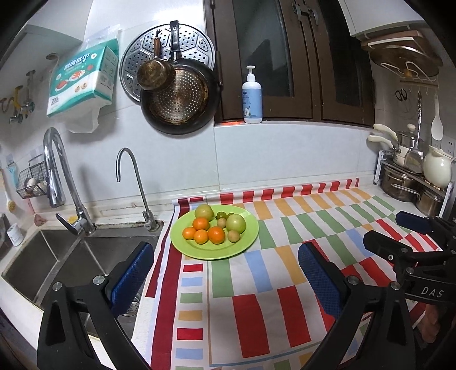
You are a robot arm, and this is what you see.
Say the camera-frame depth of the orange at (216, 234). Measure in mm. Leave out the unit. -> 377
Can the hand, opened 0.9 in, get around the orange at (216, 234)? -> No.
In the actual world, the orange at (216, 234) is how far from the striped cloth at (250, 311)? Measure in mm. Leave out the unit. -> 186
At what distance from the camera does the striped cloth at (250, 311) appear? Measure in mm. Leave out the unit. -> 233
